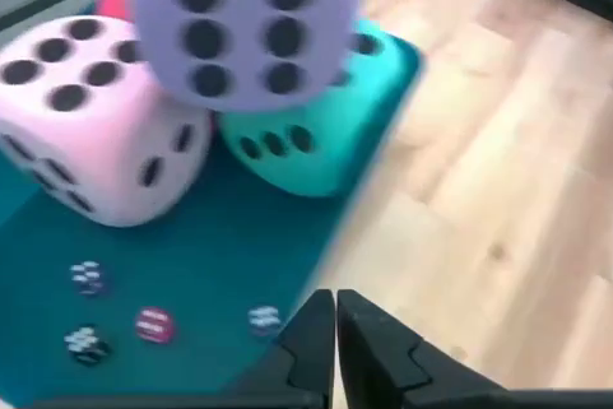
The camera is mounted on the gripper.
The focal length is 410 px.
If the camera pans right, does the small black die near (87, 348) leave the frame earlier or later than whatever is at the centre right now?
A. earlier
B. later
A.

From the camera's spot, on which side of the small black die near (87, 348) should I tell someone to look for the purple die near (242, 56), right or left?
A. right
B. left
A.

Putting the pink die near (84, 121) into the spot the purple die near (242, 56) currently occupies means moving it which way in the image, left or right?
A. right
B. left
A.

